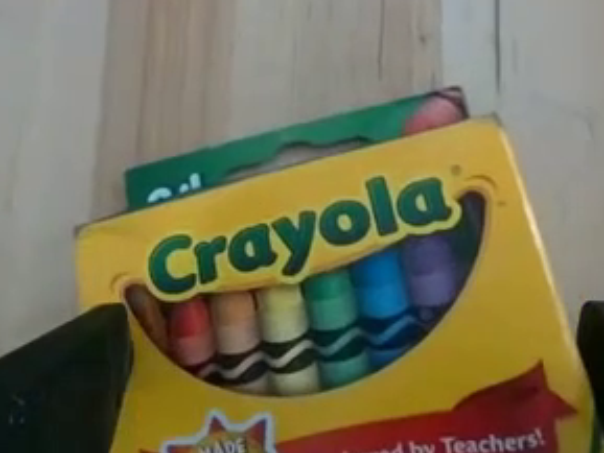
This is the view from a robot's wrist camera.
the crayon box at 341,401 z-depth	9.7 centimetres
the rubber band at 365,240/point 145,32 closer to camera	can't see any rubber band
less depth (point 339,216 vs point 78,51)	point 339,216
dist point 333,435 to point 588,205	6.3 centimetres
